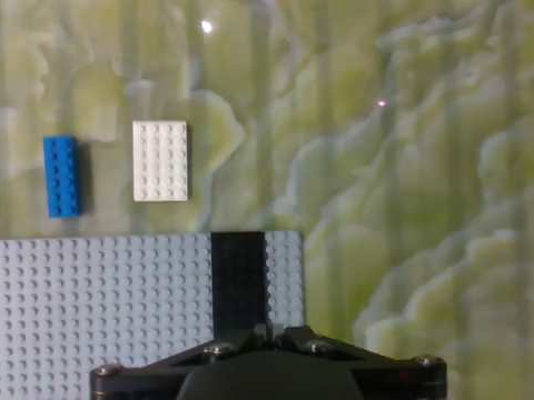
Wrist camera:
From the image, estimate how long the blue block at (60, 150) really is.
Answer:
1.9 inches
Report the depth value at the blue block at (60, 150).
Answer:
11.6 inches
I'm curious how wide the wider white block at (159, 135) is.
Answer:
1.3 inches
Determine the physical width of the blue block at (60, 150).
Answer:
0.7 inches
